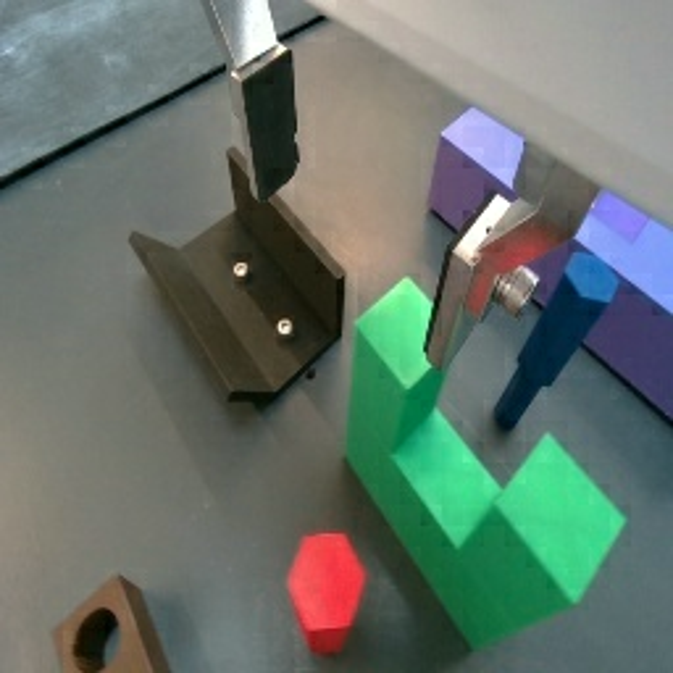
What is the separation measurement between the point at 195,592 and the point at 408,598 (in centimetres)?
11.0

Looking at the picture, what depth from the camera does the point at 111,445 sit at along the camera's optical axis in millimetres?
245

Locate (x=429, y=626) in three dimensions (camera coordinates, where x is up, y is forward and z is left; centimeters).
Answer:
(-11.0, 20.5, -5.1)

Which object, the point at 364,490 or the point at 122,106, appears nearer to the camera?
the point at 364,490

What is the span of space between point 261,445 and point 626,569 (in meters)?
0.207

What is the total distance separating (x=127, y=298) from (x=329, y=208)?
162mm

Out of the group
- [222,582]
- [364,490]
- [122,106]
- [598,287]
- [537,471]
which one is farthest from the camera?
[122,106]

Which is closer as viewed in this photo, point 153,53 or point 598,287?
point 598,287

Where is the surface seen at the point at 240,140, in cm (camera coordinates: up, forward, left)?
(13.4, 37.4, 8.1)

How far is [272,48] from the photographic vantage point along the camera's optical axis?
0.140 m

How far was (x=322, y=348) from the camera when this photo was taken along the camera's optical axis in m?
0.270

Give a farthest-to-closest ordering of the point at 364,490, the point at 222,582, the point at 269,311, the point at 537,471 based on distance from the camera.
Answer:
the point at 269,311, the point at 364,490, the point at 222,582, the point at 537,471

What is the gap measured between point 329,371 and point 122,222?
0.196 metres

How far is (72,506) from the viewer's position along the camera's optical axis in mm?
228

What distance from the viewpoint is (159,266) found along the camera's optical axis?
0.857 ft

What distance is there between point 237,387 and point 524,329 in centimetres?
19.8

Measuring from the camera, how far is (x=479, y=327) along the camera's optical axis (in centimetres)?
28.6

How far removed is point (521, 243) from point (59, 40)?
0.419 meters

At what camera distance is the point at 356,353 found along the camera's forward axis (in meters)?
0.174

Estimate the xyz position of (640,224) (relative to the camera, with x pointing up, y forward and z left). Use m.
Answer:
(0.059, 0.284, -0.218)

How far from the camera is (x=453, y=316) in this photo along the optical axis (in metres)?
0.121

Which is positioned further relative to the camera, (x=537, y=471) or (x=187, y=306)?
(x=187, y=306)

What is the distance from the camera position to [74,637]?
17.6cm
